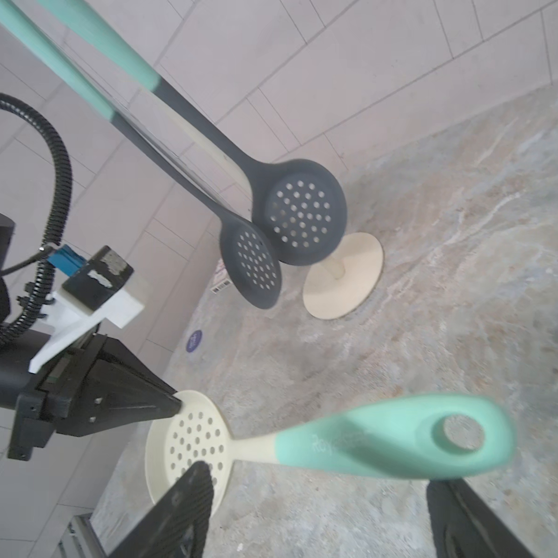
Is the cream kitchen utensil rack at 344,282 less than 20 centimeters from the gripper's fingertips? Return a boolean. false
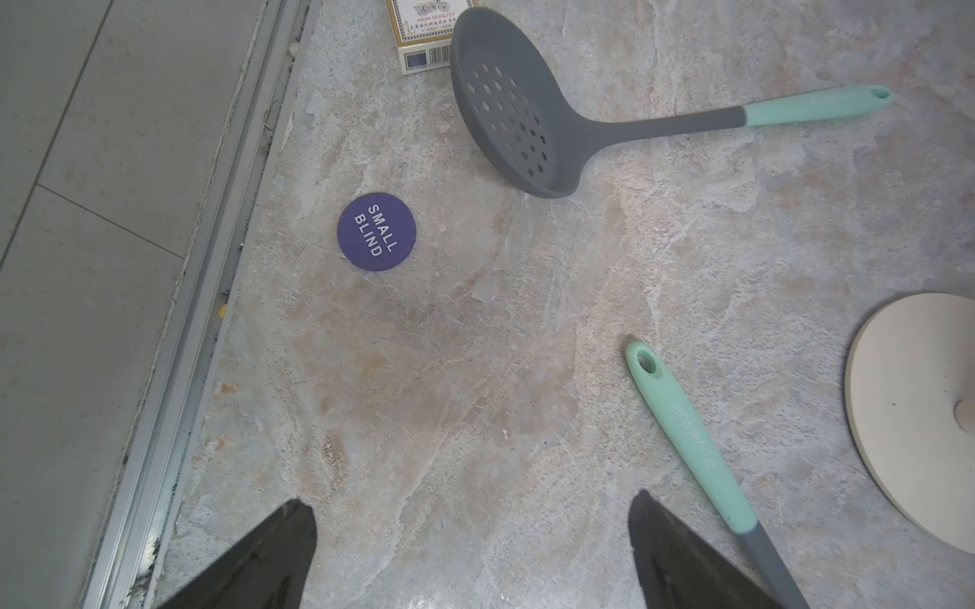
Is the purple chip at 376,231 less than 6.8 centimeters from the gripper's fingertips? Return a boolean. false
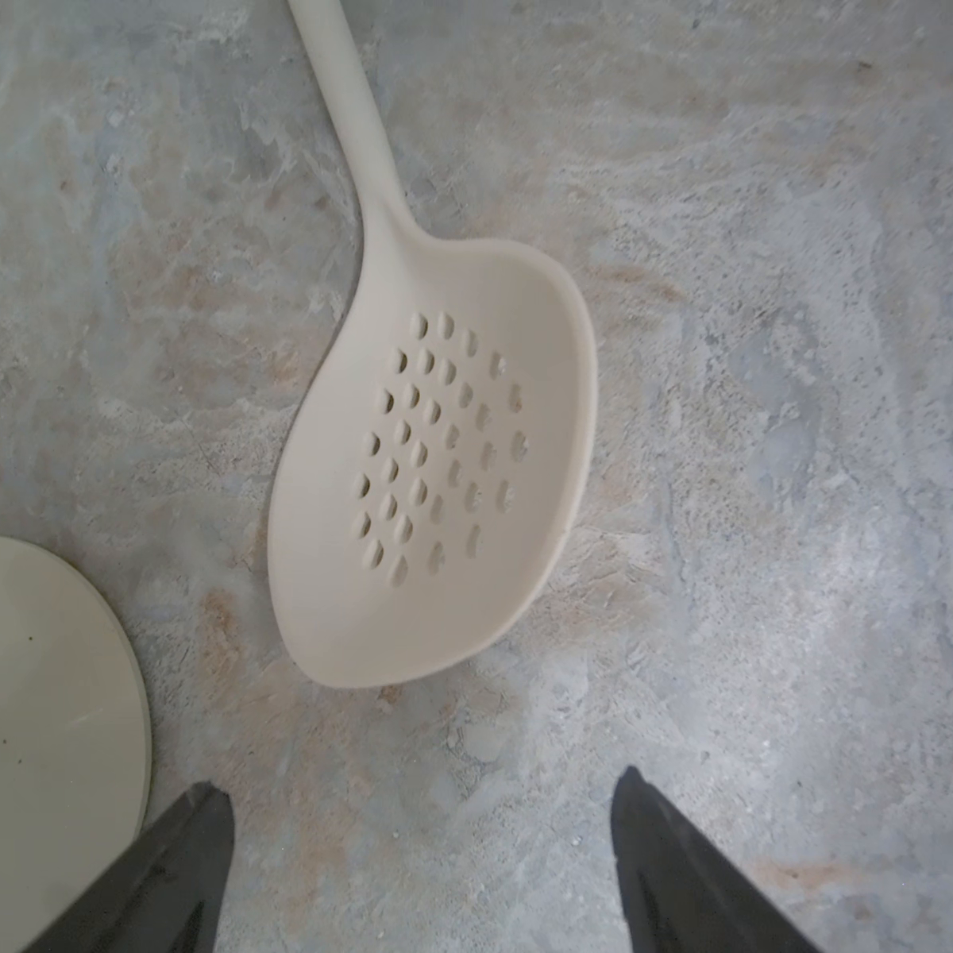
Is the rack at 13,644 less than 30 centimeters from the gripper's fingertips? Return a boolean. true
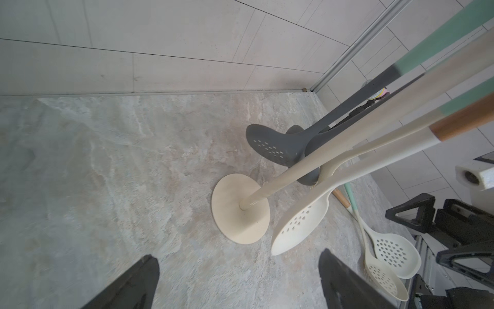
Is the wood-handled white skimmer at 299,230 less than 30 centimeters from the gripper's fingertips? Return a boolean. true
